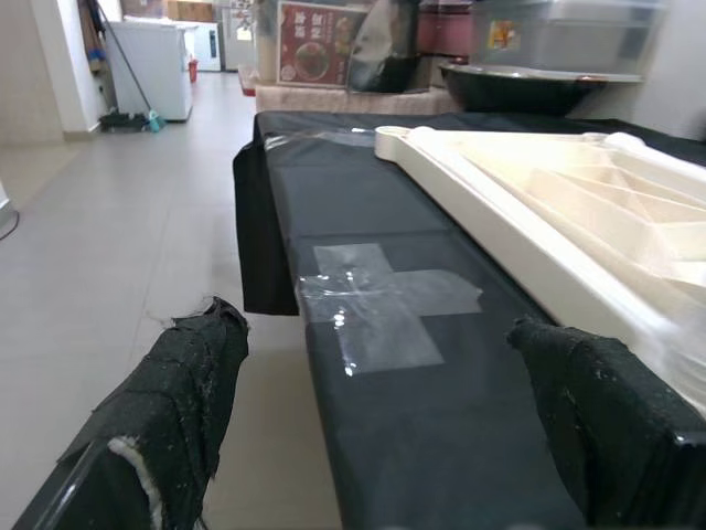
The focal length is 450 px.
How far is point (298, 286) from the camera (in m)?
0.32
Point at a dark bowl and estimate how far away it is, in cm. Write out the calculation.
Location: (483, 88)
Edges: (446, 86), (585, 97)
Size in the image = √((585 - 446)² + (97 - 86)²) = 139 px
Physical size ≈ 29.5 cm
Distance from the camera = focal length × physical size / size in the image = 450 × 29.5 / 139 = 95.5 cm
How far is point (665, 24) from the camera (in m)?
0.91
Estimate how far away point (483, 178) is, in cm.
43.8
